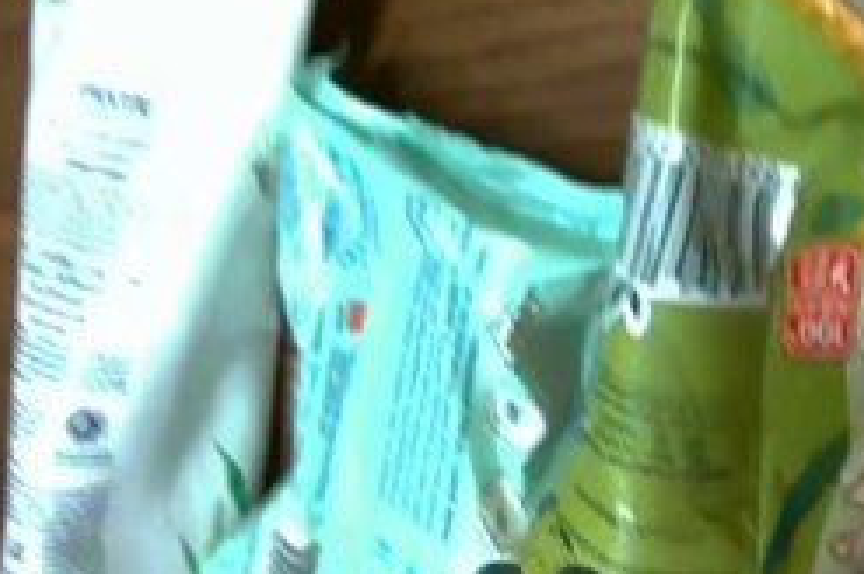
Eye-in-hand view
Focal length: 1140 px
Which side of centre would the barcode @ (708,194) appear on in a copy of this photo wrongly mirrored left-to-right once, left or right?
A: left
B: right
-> A
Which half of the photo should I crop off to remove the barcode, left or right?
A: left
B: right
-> B
